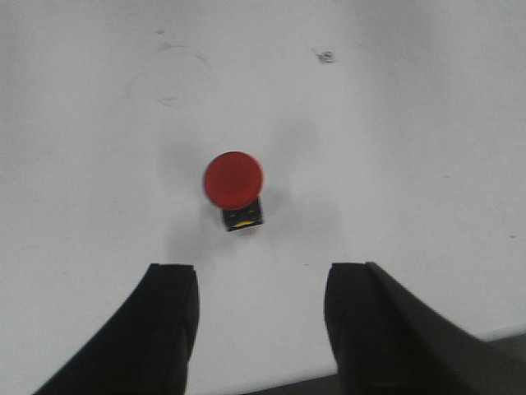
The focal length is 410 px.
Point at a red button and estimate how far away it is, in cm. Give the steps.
Pixel: (233, 180)
Edges: (203, 180), (262, 180)
Size in the image = 262 - 203 = 59 px
Actual size ≈ 3.7 cm
Depth = focal length × actual size / size in the image = 410 × 3.7 / 59 = 25.7 cm
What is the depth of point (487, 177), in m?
0.334
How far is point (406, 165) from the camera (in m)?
0.336
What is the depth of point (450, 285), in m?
0.309
